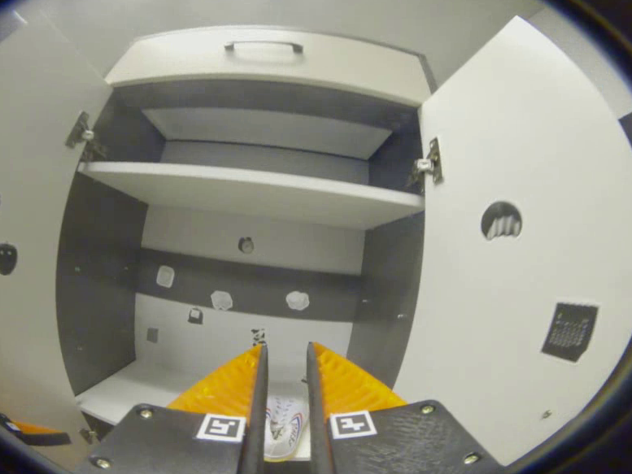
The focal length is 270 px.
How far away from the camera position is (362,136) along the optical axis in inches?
16.86

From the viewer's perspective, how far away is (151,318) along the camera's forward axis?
47.3 centimetres

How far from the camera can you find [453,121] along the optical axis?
23.5cm

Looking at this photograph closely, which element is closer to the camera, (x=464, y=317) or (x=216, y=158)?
(x=464, y=317)

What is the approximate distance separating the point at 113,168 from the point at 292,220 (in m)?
0.35

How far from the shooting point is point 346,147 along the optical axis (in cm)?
48.6

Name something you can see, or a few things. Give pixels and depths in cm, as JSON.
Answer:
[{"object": "handle", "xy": [263, 46], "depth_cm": 27.9}, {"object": "shelf shoe", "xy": [284, 425], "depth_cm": 36.0}]

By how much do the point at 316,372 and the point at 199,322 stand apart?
47.6 centimetres

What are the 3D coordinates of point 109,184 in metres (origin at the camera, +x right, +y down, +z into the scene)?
(-0.329, -0.098, 0.319)

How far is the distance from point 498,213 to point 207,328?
21.60 inches

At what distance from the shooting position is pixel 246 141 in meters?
0.51

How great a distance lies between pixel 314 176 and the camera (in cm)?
54.1

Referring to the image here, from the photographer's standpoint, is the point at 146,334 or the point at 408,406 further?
the point at 146,334

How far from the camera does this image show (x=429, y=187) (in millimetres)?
289

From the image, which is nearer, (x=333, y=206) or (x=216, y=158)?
(x=333, y=206)

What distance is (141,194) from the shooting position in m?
0.39

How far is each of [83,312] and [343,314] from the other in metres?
0.51

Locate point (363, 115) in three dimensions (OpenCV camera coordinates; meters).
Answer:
(0.075, -0.199, 0.340)
